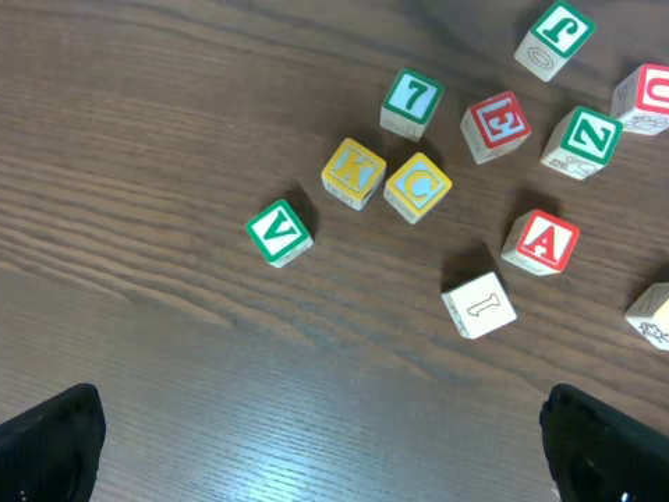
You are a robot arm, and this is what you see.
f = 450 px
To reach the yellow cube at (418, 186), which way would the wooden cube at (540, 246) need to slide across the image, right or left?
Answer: Left
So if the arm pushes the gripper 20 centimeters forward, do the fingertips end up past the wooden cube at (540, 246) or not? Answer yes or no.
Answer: Yes
